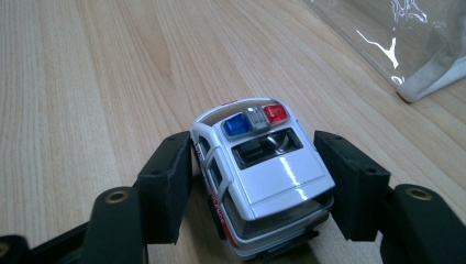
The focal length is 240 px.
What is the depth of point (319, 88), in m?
0.137
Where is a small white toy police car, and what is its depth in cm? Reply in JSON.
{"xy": [267, 178], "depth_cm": 6.9}
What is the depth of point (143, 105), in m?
0.133
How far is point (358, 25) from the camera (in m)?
0.164
